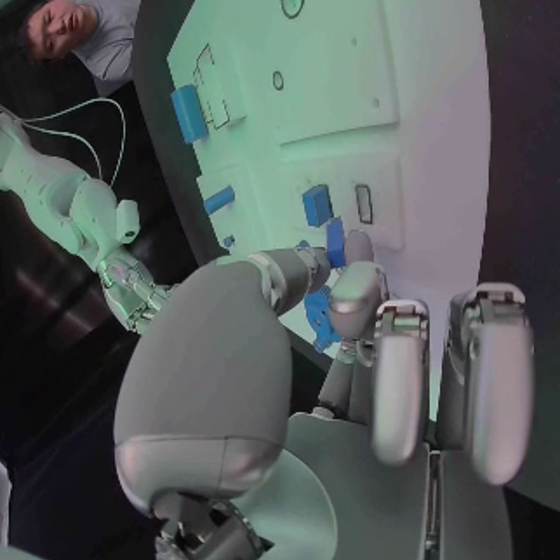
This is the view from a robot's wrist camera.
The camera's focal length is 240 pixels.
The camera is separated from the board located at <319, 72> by 12.9 cm.
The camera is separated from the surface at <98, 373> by 108.0 cm.
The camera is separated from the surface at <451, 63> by 7.5 cm.
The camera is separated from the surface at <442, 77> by 8.2 cm.
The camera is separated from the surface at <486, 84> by 6.7 cm.
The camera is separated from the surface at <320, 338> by 25.8 cm.
